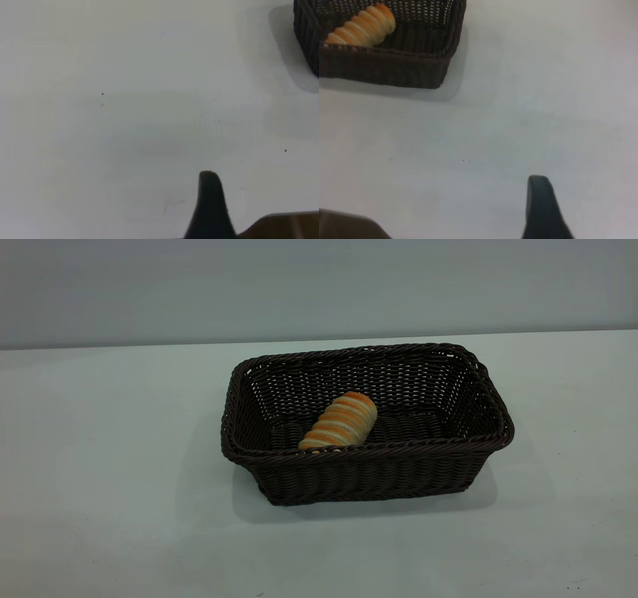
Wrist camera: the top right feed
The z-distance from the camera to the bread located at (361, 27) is 47.6 cm.
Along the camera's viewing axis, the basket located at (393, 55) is 41.2 cm out.
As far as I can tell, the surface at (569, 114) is 50.5 cm from the camera.
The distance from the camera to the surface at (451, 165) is 45.1 cm.
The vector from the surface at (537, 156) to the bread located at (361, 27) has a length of 33.6 cm.
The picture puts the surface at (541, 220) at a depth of 9.1 cm.
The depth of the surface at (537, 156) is 46.5 cm.
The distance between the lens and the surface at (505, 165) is 45.6 cm.
